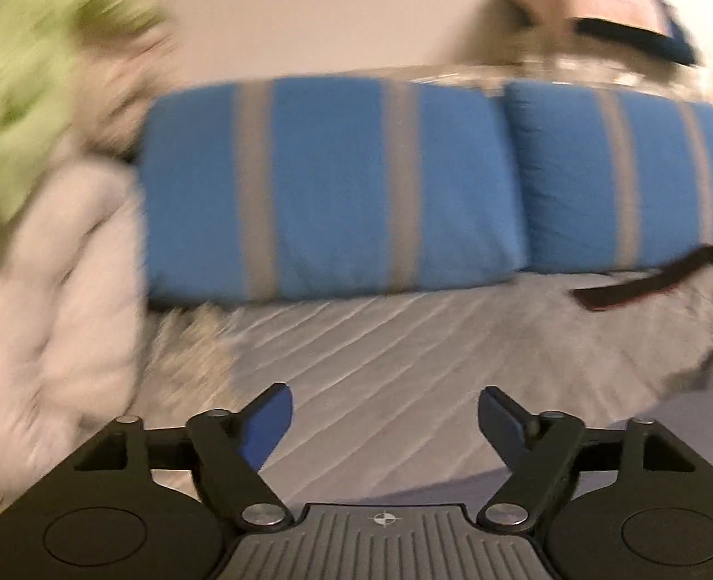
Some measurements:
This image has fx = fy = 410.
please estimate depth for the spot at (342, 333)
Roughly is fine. 55 centimeters
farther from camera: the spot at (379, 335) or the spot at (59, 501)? the spot at (379, 335)
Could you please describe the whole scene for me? Two blue cushions with greyish-tan stripes rest against a pale wall, on a surface with a grey quilted cover. Fluffy, pale plush-looking items and something light green are on the left, and a dark strap-like object lies on the right. The black jaws of a gripper are visible along the bottom, and the picture is rather blurry.
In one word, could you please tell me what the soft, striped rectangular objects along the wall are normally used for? Cushioning
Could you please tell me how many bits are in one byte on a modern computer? Eight bits
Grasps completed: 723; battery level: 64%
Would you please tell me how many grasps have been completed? 723 grasps
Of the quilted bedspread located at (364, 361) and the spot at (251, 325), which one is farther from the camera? the spot at (251, 325)
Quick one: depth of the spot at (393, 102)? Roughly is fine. 56 centimeters
